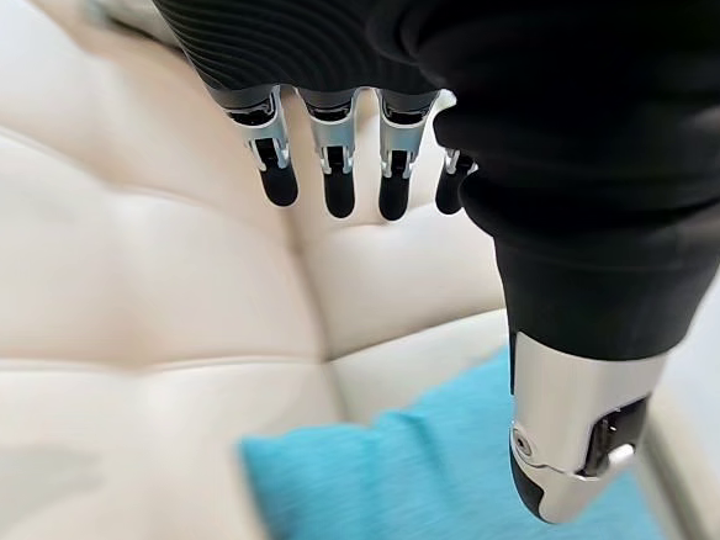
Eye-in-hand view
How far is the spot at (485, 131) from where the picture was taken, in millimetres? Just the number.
62
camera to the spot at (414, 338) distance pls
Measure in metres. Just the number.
0.558
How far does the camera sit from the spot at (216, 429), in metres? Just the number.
0.342
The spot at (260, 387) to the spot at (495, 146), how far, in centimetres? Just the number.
39.9
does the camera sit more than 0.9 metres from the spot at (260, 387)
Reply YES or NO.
NO
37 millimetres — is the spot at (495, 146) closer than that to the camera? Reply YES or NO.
NO
